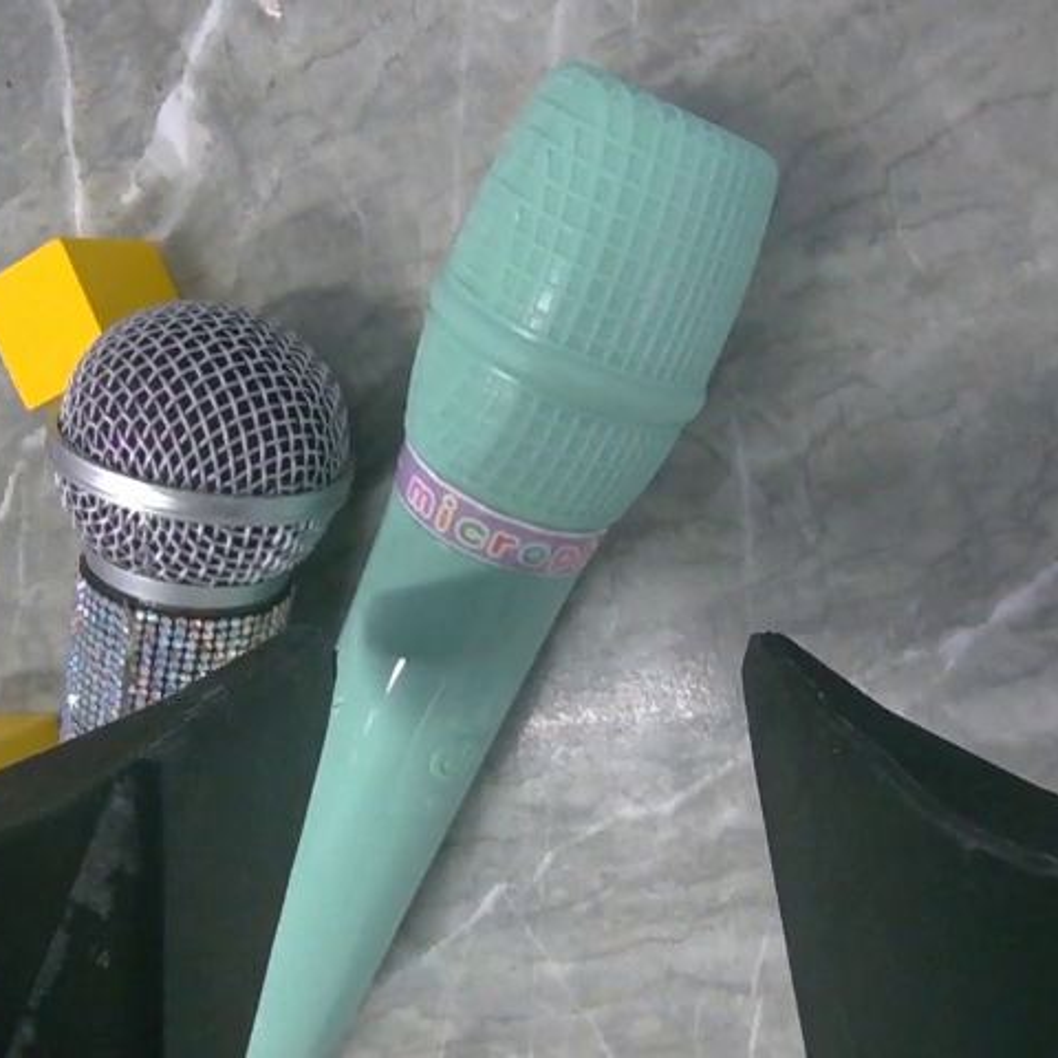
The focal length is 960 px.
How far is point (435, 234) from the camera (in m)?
0.177
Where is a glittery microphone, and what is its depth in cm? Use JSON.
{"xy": [197, 441], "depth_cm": 14.9}
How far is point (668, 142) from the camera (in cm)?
12.4
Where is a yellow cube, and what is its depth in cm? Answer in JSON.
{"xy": [80, 281], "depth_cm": 17.3}
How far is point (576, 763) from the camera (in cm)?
19.4
